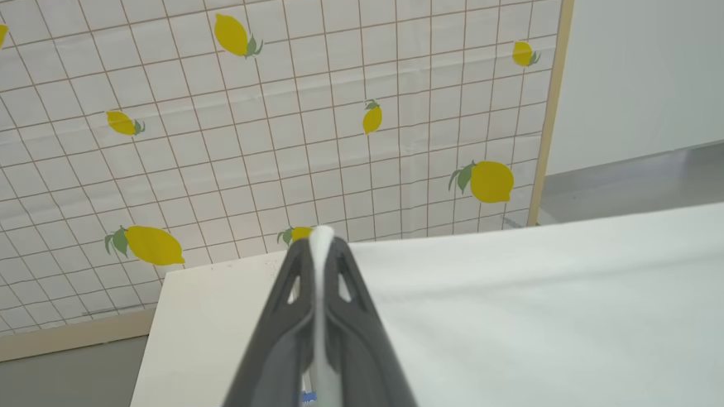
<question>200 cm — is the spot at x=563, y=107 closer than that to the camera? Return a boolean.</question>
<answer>True</answer>
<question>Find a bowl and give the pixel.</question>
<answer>No bowl visible.</answer>
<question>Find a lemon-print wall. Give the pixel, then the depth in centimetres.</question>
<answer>x=270, y=105, 58 cm</answer>
